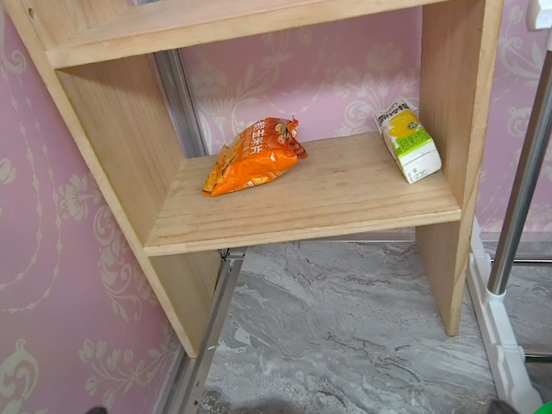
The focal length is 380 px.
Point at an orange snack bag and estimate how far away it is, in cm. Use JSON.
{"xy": [266, 150], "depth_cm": 47.7}
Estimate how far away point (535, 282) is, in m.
0.599
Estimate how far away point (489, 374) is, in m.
0.493
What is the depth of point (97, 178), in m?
0.398
